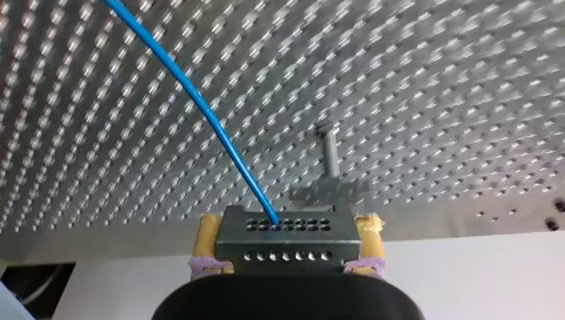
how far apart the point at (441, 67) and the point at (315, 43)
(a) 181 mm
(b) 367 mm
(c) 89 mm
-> c
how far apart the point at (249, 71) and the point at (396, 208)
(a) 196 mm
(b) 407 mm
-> a
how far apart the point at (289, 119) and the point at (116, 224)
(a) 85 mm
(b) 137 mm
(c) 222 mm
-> c
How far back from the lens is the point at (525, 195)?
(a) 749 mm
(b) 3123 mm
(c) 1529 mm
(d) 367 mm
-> d
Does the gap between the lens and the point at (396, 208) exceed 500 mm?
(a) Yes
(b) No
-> b
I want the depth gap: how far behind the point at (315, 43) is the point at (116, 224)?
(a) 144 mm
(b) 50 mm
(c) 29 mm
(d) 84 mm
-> a
